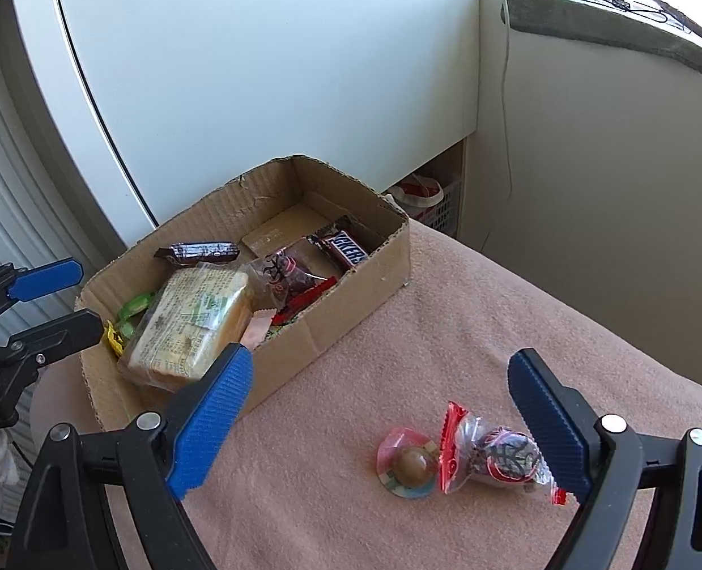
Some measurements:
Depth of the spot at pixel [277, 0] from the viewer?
Estimated at 26.9cm.

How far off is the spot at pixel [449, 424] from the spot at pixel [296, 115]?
Around 36.3cm, point to point.

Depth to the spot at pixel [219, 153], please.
34.0cm from the camera.

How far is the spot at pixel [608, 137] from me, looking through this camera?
Maybe 41.9cm.

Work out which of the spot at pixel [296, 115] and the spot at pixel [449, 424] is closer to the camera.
The spot at pixel [449, 424] is closest.

